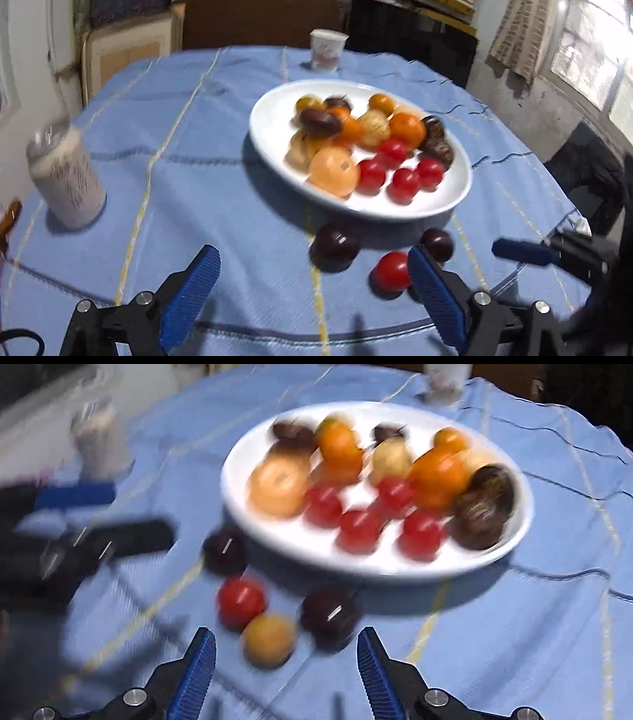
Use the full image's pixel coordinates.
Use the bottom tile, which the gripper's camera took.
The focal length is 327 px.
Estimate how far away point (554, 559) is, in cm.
19.9
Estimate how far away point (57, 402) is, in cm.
97.0
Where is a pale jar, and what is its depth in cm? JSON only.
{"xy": [101, 440], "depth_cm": 31.0}
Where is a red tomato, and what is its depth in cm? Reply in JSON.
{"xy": [241, 602], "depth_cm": 18.0}
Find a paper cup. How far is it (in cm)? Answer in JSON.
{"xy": [445, 373], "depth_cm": 37.6}
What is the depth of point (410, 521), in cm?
20.0
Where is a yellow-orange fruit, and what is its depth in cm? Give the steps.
Pixel: (268, 641)
Opposite edges: (268, 613), (268, 669)
Size in the image = 669 - 613 = 56 px
True size ~ 3.0 cm
Depth = focal length * true size / size in the image = 327 * 3.0 / 56 = 17.5 cm
